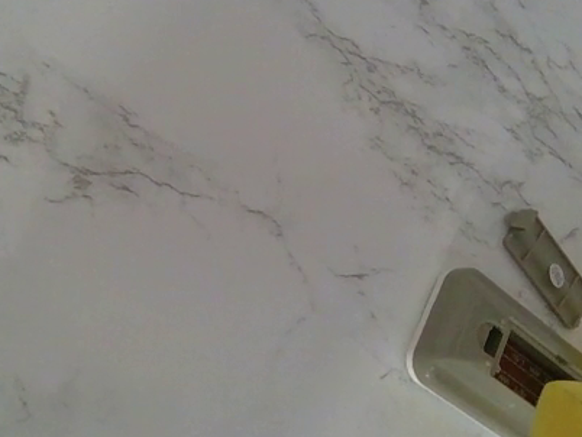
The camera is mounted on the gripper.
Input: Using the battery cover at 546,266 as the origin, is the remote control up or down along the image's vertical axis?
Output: Down.
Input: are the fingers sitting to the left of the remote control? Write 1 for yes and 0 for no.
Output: 1
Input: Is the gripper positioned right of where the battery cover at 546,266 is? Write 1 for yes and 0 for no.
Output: 0
